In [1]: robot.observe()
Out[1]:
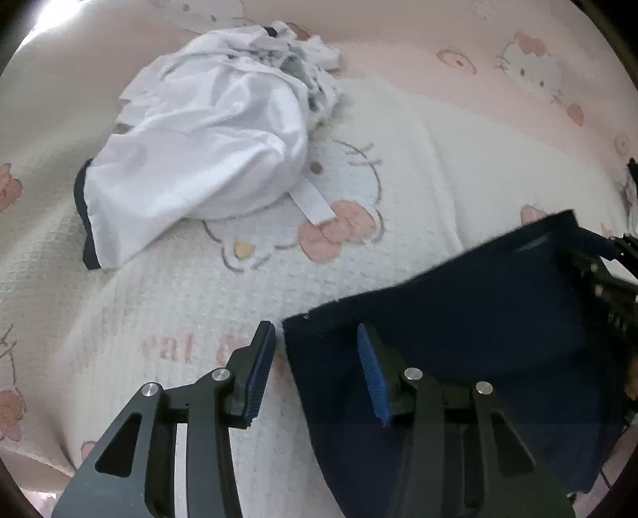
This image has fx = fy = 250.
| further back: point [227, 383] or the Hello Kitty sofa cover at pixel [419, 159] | The Hello Kitty sofa cover at pixel [419, 159]. |
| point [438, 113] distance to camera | 23.7 cm. |
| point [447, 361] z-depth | 11.3 cm. |
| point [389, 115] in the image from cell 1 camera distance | 23.2 cm. |
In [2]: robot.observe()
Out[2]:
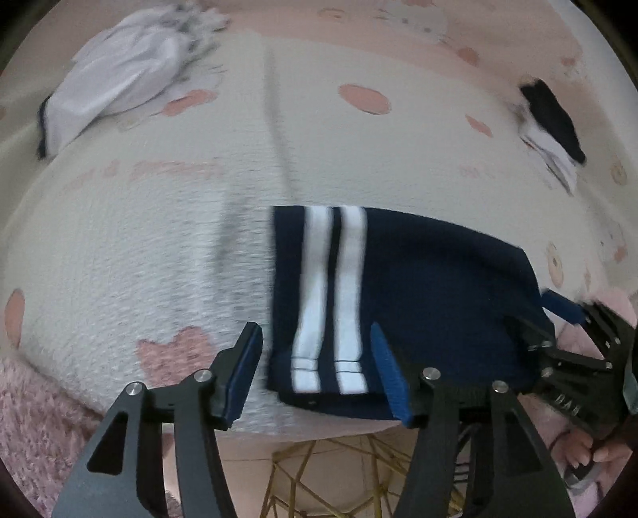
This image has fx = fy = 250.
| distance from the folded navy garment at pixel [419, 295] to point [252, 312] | 11.2 cm. |
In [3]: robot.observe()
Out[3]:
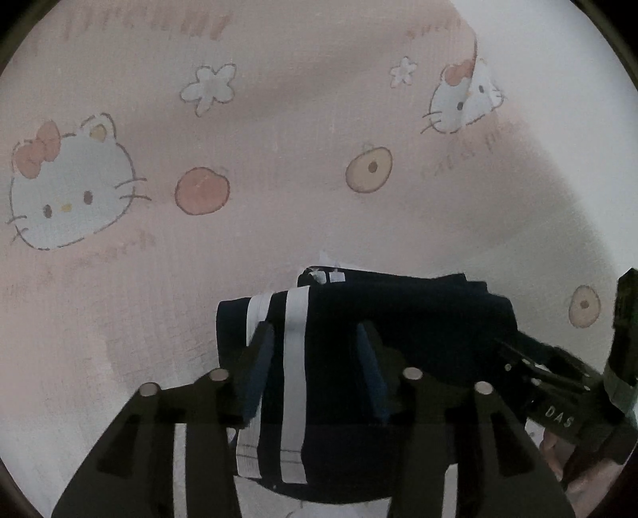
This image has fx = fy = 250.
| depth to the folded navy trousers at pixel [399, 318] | 12.8 cm. |
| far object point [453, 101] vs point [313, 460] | Point [453, 101]. |
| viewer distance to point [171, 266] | 20.9 cm. |
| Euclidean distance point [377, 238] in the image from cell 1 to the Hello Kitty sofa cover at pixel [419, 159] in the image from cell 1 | 10.4 cm. |
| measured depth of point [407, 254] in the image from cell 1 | 16.5 cm. |
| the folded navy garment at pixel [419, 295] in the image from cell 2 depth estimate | 15.5 cm. |
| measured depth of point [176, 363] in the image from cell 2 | 13.9 cm. |
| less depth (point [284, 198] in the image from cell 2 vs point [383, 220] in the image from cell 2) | Point [383, 220] in the image from cell 2. |
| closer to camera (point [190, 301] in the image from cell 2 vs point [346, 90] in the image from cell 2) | Point [190, 301] in the image from cell 2. |
